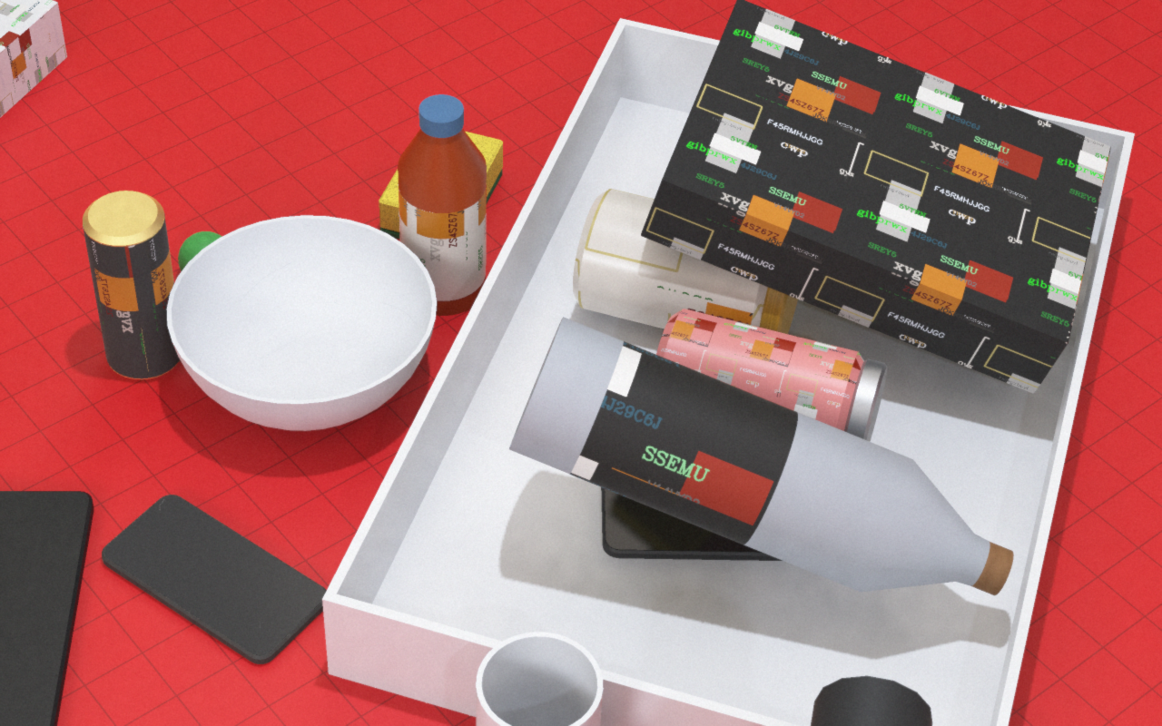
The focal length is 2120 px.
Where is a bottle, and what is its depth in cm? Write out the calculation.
Position in the image: (746, 468)
Opposite edges: (534, 382), (1008, 575)
Size in the image = √((1008 − 534)² + (575 − 382)²) = 512 px
Physical size ≈ 31.3 cm
Depth = focal length × physical size ÷ size in the image = 2120 × 31.3 ÷ 512 = 129.6 cm
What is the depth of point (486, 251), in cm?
156.8
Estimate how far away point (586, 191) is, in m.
1.615
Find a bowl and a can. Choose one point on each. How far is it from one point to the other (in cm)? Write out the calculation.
Bowl: pixel (302, 320), depth ≈ 150.1 cm
Can: pixel (132, 282), depth ≈ 139.4 cm
Difference in the image plane ≈ 10.1 cm
Depth difference = 150.1 − 139.4 = 10.7 cm
Straight-line distance = √(difference in the image plane² + depth difference²) = √(10.1² + 10.7²) = 14.7 cm
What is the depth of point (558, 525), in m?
1.386
